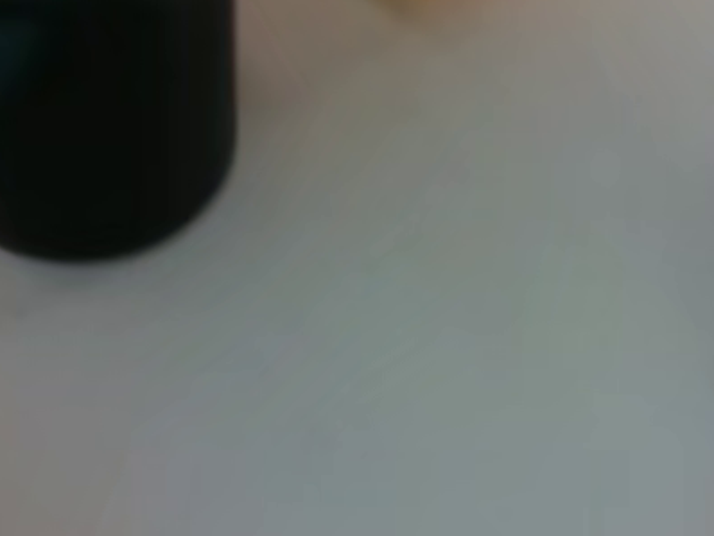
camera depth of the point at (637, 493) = 28 cm
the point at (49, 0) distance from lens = 20 cm
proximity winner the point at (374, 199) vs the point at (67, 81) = the point at (67, 81)
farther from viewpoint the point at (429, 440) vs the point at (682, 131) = the point at (682, 131)
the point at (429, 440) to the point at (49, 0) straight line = 14 cm
